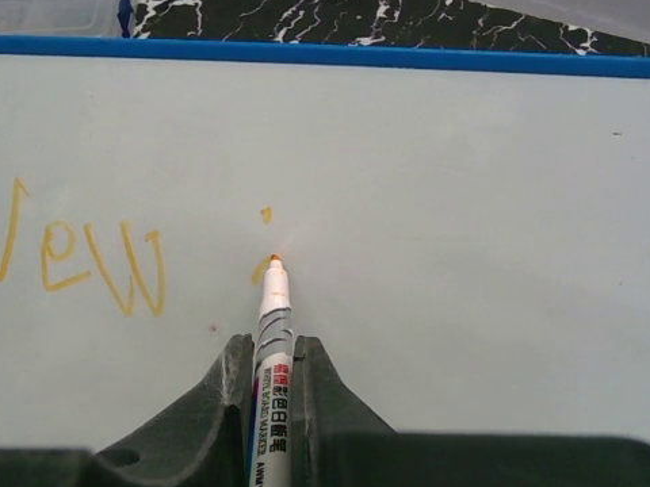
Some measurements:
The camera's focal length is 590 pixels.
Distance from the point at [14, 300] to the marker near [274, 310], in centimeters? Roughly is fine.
Around 12 centimeters
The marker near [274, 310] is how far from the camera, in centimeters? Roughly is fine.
Around 17 centimeters
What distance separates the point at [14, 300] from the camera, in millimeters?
Around 219 millimeters
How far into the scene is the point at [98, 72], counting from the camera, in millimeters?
Around 187 millimeters
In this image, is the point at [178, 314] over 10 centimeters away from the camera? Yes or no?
Yes
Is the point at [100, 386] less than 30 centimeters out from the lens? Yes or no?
Yes
